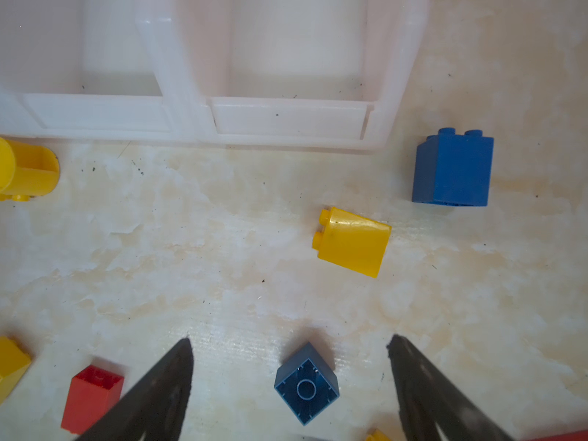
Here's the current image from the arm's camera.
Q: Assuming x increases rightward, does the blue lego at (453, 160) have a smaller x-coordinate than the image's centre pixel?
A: No
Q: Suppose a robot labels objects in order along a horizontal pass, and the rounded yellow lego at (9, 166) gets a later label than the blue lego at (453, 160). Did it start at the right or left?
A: Right
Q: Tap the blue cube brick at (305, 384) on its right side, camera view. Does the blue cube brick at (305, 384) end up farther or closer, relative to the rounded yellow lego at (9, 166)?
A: Closer
